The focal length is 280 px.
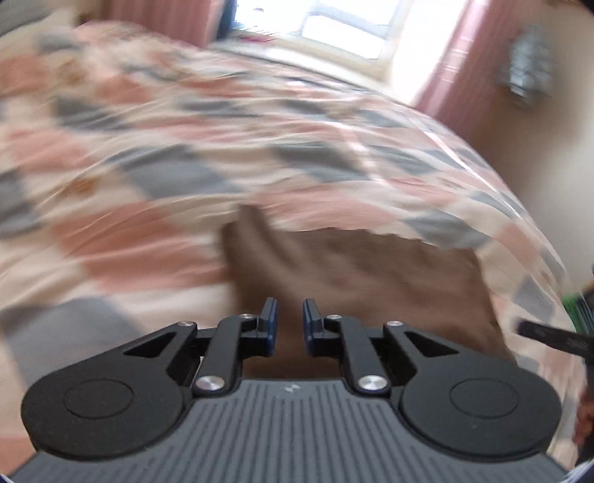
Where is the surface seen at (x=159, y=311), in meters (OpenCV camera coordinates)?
(-0.121, 0.067, 0.227)

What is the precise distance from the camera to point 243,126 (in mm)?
525

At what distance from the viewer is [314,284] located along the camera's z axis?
290 millimetres

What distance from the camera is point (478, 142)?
5.622 ft

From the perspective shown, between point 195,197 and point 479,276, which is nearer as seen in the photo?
point 195,197

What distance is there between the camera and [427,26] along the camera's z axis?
1567 mm

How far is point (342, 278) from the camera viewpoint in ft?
1.016

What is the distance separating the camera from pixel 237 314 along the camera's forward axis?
254 mm

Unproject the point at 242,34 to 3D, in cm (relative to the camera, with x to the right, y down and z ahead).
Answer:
(-38.2, -155.1, 167.2)

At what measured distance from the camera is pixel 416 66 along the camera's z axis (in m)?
1.734

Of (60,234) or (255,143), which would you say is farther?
(255,143)

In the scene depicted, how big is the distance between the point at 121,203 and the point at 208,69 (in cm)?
62.5

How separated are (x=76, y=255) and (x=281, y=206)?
0.280 meters

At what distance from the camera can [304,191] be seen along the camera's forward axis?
1.434ft

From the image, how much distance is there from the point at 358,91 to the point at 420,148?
40.9 cm

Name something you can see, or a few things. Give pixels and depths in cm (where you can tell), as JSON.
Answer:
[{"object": "dark bar", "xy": [549, 336]}, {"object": "brown garment", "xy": [356, 275], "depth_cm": 31.8}, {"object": "patchwork bedspread", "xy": [156, 174], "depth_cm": 33.2}, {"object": "bright window", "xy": [349, 29]}]

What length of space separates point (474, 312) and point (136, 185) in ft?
1.601
